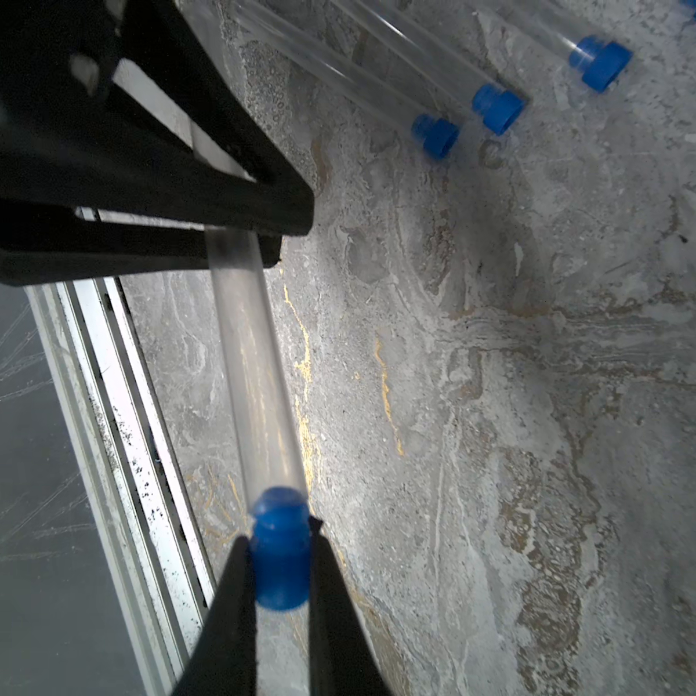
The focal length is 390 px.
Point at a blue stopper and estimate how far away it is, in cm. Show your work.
Position in the image: (281, 564)
Edges: (250, 548), (310, 548)
Size in the image = 310 − 250 = 60 px
True size ≈ 1.3 cm
Distance = focal length × true size / size in the image = 390 × 1.3 / 60 = 8.4 cm
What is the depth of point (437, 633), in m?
0.216
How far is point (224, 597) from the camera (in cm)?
7.4
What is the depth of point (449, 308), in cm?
20.7
